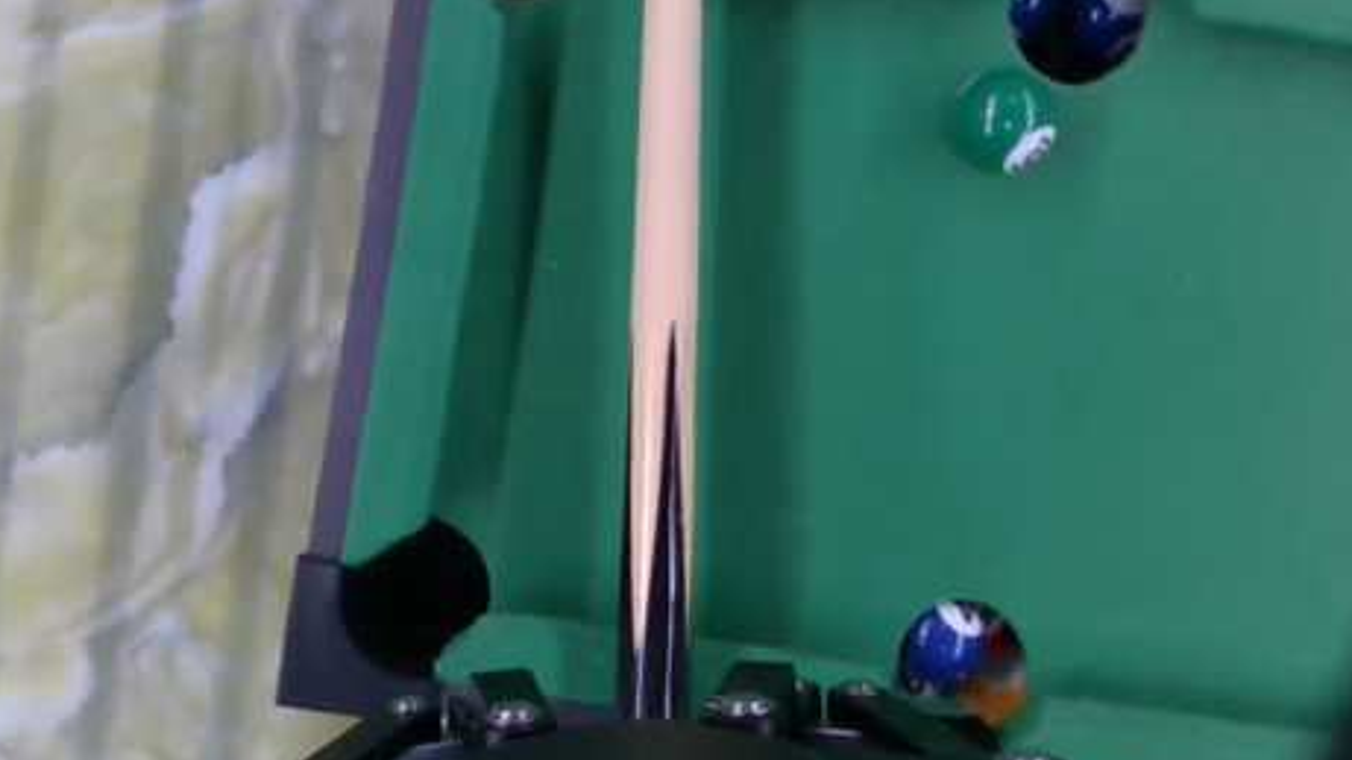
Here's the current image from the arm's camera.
> What's the grasp width for the pool ball located at (x=942, y=644)? Answer in inches.
approx. 1.0 in
> Between the green ball located at (x=1001, y=112) and the pool ball located at (x=942, y=644), how far is it? Answer in inches.
approx. 5.6 in
> depth of the pool ball located at (x=942, y=644)
Answer in inches.
approx. 14.1 in
> Tell me how wide the green ball located at (x=1001, y=112) is. Answer in inches.
approx. 1.0 in
> How much distance separates the camera from the green ball located at (x=1001, y=112)? Answer in inches.
approx. 12.9 in
